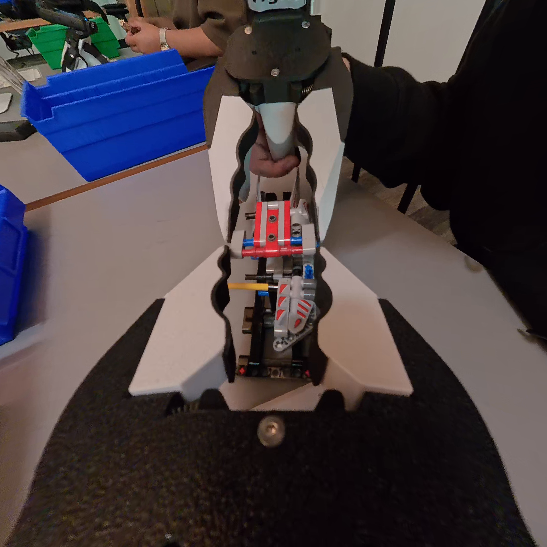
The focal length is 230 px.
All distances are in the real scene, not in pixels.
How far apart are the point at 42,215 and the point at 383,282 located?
0.470 m

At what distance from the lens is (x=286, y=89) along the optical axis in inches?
6.38

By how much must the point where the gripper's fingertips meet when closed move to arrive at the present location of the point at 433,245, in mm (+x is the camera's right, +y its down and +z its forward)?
(173, -16, 96)

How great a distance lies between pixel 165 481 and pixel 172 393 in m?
0.021

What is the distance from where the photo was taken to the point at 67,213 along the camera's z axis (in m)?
0.335

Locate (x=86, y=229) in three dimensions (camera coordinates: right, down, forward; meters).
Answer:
(-0.252, -0.059, 0.309)

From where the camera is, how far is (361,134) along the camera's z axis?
0.260 m

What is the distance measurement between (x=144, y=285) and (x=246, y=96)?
0.664ft

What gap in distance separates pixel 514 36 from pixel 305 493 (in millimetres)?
318

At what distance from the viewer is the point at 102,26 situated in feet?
2.946

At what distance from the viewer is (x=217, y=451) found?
4.7cm

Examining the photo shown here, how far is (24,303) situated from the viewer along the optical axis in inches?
9.61

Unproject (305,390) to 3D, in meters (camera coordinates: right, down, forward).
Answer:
(0.024, 0.089, 0.175)

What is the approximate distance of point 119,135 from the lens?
1.175 feet

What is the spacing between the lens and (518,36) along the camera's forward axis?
0.175 metres

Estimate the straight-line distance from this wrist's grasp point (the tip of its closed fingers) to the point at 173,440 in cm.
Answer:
11.7

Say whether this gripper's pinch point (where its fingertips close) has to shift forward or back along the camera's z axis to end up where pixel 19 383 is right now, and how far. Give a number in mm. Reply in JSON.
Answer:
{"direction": "forward", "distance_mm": 43}

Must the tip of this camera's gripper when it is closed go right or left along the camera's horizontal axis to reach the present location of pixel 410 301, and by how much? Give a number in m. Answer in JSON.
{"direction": "right", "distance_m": 0.126}

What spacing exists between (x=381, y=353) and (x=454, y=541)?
0.039m

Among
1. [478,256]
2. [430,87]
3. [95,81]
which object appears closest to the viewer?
[478,256]

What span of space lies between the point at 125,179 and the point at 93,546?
45.0 cm

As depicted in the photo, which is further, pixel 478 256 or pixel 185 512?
pixel 478 256

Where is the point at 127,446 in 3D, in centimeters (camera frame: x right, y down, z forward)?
(-3.2, 3.7, 5.0)

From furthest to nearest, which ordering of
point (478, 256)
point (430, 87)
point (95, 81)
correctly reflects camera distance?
point (95, 81), point (430, 87), point (478, 256)

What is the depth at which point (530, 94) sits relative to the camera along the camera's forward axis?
0.172m

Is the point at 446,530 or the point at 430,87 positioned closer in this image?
the point at 446,530
